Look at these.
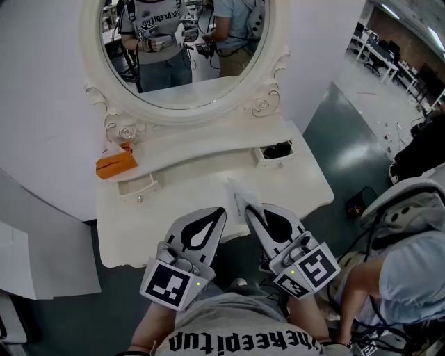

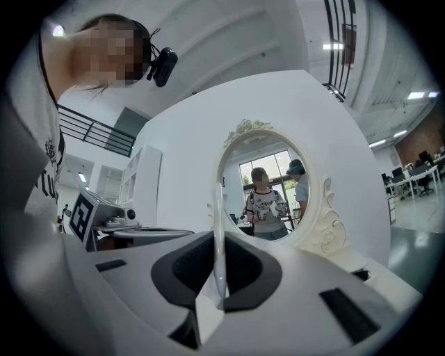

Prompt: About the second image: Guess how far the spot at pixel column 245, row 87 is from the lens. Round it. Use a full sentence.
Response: The depth of the spot at pixel column 245, row 87 is 73cm.

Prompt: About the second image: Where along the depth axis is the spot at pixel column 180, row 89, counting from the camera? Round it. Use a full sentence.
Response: The camera sees the spot at pixel column 180, row 89 at a depth of 316cm.

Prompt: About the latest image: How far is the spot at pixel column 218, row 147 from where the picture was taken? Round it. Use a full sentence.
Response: The distance between the lens and the spot at pixel column 218, row 147 is 71cm.

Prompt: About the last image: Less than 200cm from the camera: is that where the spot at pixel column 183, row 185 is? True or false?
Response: True

